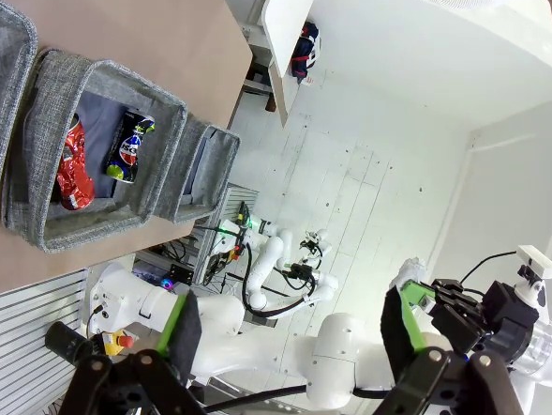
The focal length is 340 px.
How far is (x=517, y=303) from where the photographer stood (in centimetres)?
31.3

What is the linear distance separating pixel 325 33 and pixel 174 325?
2.928 meters

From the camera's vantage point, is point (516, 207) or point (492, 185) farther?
point (492, 185)

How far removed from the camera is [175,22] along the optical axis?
527mm

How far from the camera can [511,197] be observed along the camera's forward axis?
228.1 cm

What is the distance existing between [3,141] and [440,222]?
12.846 feet

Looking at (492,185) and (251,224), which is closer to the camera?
(251,224)

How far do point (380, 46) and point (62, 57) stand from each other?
8.743 ft

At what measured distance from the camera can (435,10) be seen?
166.2 cm

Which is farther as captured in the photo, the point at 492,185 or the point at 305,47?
the point at 492,185

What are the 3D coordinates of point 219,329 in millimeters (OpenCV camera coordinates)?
(-138, 298, 795)

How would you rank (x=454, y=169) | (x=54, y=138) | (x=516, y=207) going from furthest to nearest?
(x=454, y=169), (x=516, y=207), (x=54, y=138)

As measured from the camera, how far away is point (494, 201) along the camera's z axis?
8.368 ft

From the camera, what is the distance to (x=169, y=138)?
0.555 meters

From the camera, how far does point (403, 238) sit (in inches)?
141.59

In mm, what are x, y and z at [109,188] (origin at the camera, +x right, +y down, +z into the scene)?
(-280, -33, 525)

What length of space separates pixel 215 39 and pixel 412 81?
106.94 inches

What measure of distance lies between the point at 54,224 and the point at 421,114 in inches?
149.59

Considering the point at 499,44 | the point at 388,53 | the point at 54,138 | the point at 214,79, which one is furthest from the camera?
the point at 388,53

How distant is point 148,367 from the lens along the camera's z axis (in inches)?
3.53

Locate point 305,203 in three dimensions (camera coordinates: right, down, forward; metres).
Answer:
(0.329, -0.046, 3.717)

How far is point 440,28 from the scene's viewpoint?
1821 millimetres

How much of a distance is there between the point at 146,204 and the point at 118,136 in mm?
131
